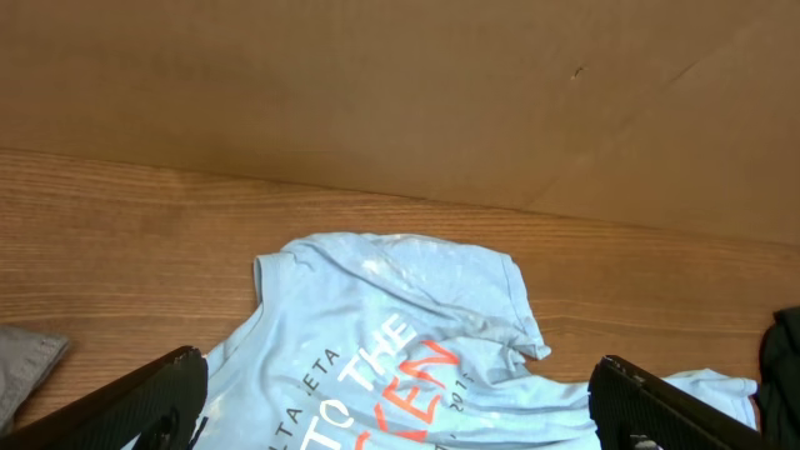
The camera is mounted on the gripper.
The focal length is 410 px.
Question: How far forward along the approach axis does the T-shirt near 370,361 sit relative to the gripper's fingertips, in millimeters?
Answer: Roughly 235 millimeters

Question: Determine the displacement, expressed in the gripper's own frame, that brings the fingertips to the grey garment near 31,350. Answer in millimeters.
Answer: Left: 257 millimeters; down: 128 millimeters; forward: 141 millimeters

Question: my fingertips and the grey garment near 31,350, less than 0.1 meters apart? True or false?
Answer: False

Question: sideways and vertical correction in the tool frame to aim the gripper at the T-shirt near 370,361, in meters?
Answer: Left: 0.032 meters; down: 0.229 meters

